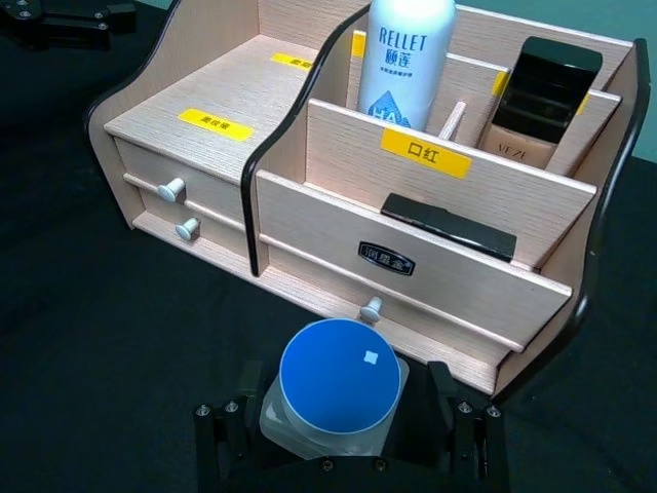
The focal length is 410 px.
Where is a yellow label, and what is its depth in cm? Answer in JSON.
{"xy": [425, 153], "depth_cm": 21.9}
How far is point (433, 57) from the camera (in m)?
0.20
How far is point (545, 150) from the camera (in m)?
0.22
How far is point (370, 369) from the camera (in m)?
0.18
